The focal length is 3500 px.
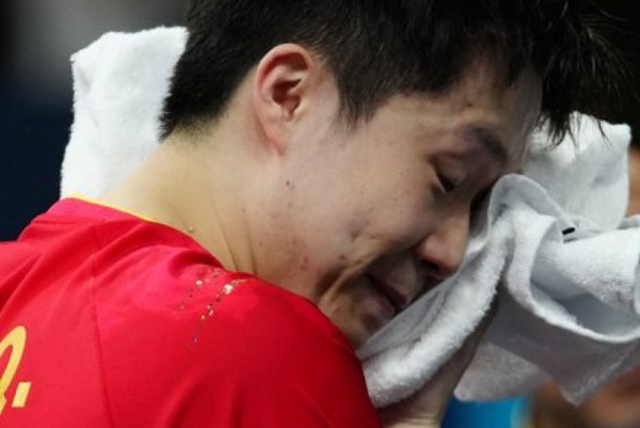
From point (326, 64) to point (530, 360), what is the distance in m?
0.68

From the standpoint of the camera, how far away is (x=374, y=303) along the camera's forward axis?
305 centimetres

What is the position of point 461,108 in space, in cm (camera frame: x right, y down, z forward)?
(12, -9, 294)

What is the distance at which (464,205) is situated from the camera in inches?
120

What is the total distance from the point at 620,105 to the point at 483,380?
322mm

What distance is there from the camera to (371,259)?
2.95 m

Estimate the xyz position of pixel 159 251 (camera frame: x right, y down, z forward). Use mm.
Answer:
(-124, 29, 2705)

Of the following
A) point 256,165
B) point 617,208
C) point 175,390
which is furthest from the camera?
point 617,208

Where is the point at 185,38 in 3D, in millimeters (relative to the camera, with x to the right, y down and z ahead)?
(-128, -167, 3331)

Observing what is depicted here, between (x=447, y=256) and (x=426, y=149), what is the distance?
133mm

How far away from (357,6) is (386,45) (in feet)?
0.20

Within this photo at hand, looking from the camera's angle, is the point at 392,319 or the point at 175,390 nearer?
the point at 175,390

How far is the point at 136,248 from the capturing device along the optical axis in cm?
274

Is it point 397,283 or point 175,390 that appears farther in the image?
point 397,283

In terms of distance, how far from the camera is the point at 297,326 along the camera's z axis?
261 cm

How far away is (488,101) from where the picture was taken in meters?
2.96

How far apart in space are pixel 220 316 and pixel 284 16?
54 cm

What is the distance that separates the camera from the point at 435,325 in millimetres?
3219

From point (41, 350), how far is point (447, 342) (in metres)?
0.64

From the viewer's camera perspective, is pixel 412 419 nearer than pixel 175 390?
No

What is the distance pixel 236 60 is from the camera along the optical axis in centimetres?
308

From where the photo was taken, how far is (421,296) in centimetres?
321

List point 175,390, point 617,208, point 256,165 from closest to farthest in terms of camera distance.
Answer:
point 175,390
point 256,165
point 617,208
